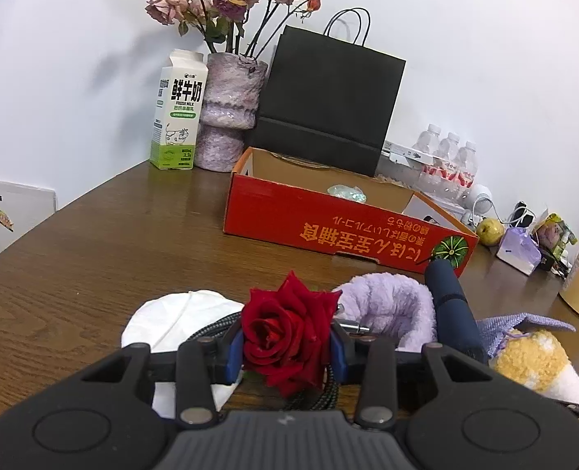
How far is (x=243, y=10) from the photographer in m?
0.418

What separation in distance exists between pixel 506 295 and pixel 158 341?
483mm

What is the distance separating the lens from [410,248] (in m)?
0.361

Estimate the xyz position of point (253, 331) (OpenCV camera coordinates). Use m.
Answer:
(-0.015, 0.041, 0.125)

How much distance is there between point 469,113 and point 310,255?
662 mm

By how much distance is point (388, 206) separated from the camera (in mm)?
577

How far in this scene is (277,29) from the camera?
1.919ft

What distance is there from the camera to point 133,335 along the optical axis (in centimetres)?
15.4

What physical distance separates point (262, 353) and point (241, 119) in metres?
0.526

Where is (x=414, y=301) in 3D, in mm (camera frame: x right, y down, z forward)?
(85, 44, 192)

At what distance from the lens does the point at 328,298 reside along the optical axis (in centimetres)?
13.2

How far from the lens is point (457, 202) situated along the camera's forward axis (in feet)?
2.342

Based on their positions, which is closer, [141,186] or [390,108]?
[141,186]

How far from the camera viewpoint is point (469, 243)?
1.184 feet

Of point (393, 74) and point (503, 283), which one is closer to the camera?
point (503, 283)

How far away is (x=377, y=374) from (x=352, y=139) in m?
0.571

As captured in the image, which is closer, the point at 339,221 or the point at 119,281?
the point at 119,281

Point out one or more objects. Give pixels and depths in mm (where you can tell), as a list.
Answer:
- red box (342, 228): 346 mm
- coiled cable (331, 394)
- table (84, 265): 225 mm
- white cloth (174, 318): 175 mm
